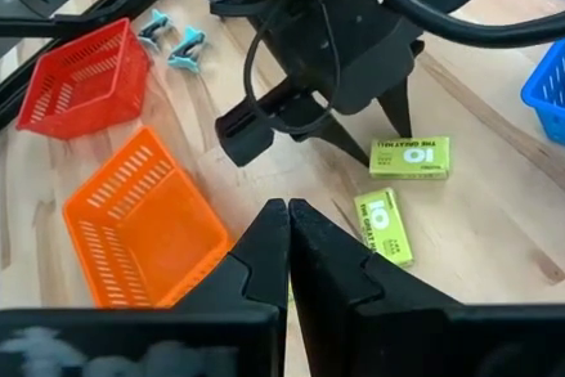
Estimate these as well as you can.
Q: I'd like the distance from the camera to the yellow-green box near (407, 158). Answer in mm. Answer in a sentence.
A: The estimated depth of the yellow-green box near (407, 158) from the camera is 298 mm.
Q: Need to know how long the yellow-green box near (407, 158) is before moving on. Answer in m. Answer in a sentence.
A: The longest measurement of the yellow-green box near (407, 158) is around 0.053 m.
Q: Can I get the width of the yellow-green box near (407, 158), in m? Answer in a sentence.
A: Measured across, the yellow-green box near (407, 158) comes to 0.029 m.
